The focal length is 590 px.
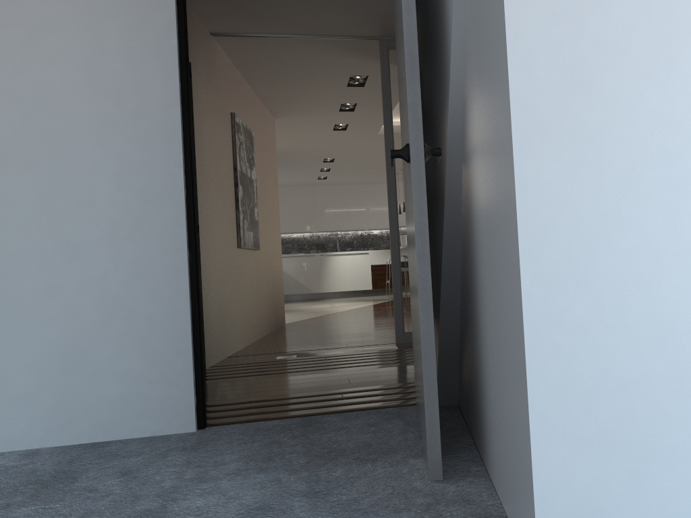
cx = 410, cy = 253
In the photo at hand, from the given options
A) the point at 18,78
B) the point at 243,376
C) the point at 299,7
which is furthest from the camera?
the point at 299,7

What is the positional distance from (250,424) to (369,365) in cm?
138

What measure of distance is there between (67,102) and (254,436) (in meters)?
1.50

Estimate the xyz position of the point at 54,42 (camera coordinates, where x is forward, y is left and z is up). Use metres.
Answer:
(2.34, 1.41, 0.83)

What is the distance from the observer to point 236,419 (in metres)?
2.57

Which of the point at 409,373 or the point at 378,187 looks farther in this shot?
the point at 378,187

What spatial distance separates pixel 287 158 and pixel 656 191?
9.14m

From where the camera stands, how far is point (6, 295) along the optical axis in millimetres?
2279

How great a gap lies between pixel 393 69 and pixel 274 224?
2.71 metres

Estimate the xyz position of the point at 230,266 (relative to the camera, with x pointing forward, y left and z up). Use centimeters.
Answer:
(479, 146, -11)

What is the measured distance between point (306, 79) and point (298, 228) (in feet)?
24.3

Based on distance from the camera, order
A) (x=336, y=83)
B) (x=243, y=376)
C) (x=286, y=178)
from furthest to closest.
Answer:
(x=286, y=178) > (x=336, y=83) > (x=243, y=376)

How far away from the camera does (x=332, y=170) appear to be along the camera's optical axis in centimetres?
1126

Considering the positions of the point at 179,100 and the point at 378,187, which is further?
the point at 378,187

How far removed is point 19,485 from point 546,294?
5.86 feet

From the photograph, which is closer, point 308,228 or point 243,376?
point 243,376

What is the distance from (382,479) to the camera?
68.5 inches

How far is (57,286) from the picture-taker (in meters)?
2.32

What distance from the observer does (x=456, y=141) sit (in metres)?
1.91

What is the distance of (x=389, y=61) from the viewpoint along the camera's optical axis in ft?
16.0

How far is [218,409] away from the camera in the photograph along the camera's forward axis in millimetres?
2789

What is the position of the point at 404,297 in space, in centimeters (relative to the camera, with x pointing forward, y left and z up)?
(484, 5, -36)

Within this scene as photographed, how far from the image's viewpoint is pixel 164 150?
7.91 ft
